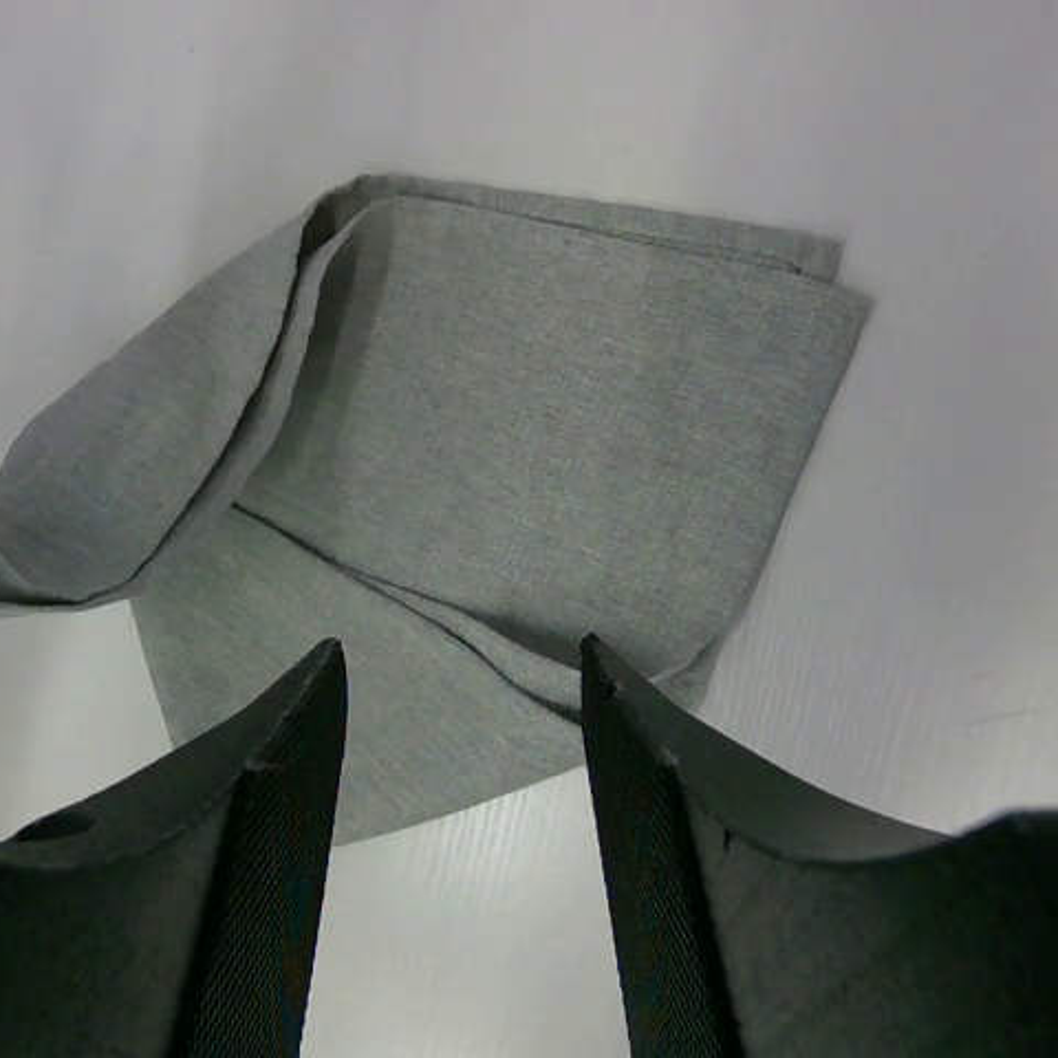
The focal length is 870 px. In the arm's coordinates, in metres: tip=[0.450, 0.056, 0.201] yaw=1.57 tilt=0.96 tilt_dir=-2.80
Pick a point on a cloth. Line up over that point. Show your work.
Cloth: at (463, 428)
Going straight down, the gripper lands at: (682, 593)
Error right in the image ~ -0.090 m
Error up in the image ~ 0.066 m
Image right, in the arm's axes = (cos(yaw), sin(yaw)) = (cos(1.57), sin(1.57)) = (0.001, 1.000)
Image up, in the arm's axes = (-sin(yaw), cos(yaw)) = (-1.000, 0.001)
Move = error right * image right + error up * image up = -0.090 * (0.001, 1.000) + 0.066 * (-1.000, 0.001) = (-0.066, -0.090) m
Target = tip + move = (0.450, 0.056) + (-0.066, -0.090) = (0.384, -0.034) m
Distance to move = sqrt((-0.066)**2 + (-0.090)**2) = 0.112 m
Lined up to begin with (within 0.02 m)? 0.112 >= 0.02, so no
